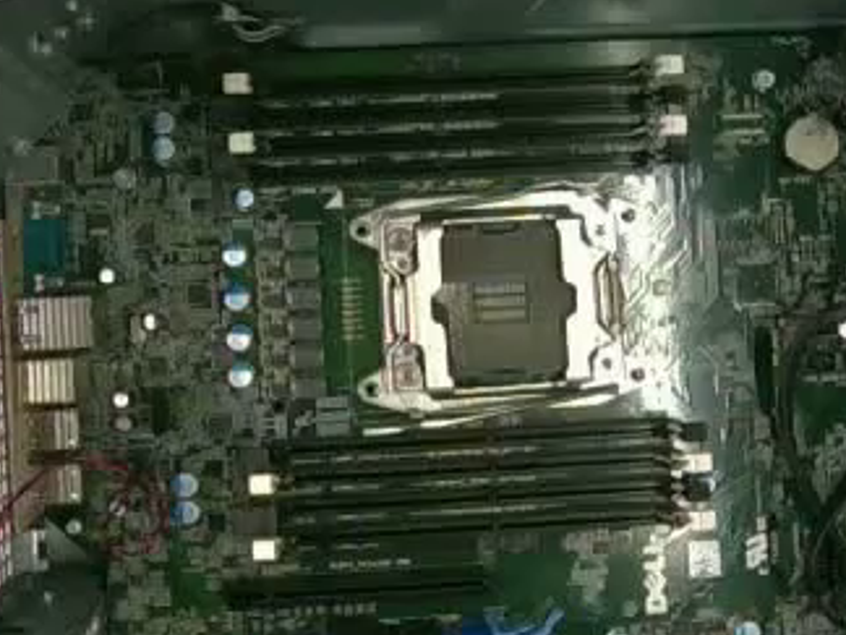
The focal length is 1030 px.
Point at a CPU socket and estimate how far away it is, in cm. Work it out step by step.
Position in the image: (502, 288)
Edge pixels: (382, 309), (619, 293)
Size in the image = √((619 − 382)² + (309 − 293)²) = 238 px
True size ≈ 8.3 cm
Distance = focal length × true size / size in the image = 1030 × 8.3 / 238 = 35.9 cm
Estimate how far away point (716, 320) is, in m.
0.365
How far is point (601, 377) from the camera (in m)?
0.361
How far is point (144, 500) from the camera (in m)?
0.358
